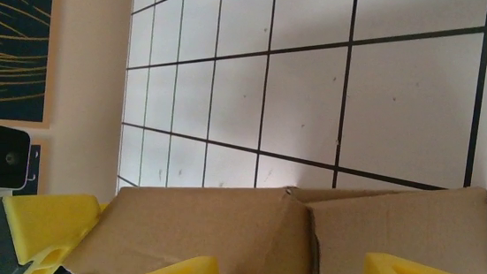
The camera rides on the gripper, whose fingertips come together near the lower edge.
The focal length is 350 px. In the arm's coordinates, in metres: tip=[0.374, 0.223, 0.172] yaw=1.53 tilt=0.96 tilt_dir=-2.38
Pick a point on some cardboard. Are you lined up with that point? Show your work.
Cardboard: at (258, 231)
Where the gripper would land if it went straight down: (291, 272)
Gap right in the picture: about -0.009 m
Gap up in the picture: about 0.011 m
Picture right, in the arm's axes = (cos(yaw), sin(yaw)) = (cos(1.53), sin(1.53)) = (0.041, 0.999)
Picture up, in the arm's axes = (-sin(yaw), cos(yaw)) = (-0.999, 0.041)
Move = gap right * picture right + gap up * picture up = -0.009 * (0.041, 0.999) + 0.011 * (-0.999, 0.041) = (-0.011, -0.009) m
Goal = tip + move = (0.374, 0.223) + (-0.011, -0.009) = (0.363, 0.214) m
Distance to move = sqrt((-0.011)^2 + (-0.009)^2) = 0.014 m
Lined up (within 0.02 m)? 0.014 < 0.02, so yes
